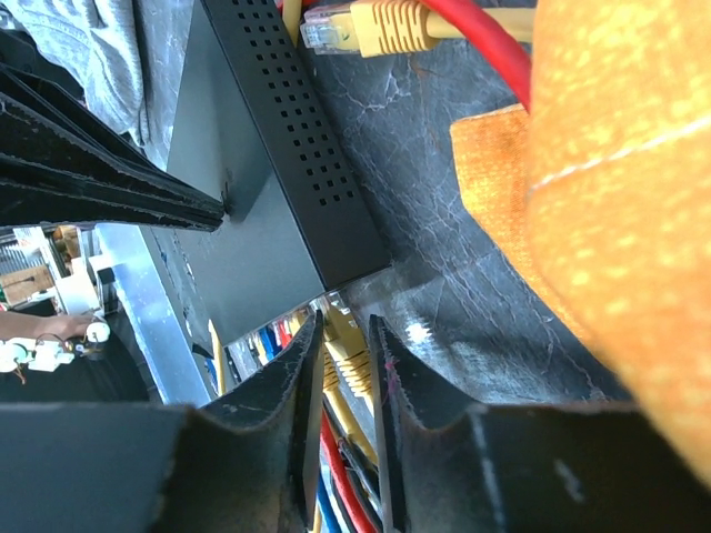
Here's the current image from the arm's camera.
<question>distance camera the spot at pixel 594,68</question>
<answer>about 1.9 in</answer>
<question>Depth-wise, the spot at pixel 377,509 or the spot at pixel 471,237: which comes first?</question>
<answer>the spot at pixel 471,237</answer>
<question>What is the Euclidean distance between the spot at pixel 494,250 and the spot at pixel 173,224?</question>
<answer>about 4.3 in</answer>
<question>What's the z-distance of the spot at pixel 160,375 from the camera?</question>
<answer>about 29.1 in</answer>
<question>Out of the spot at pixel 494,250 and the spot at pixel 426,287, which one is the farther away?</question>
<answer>the spot at pixel 426,287</answer>
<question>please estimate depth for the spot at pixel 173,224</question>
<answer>about 6.1 in</answer>
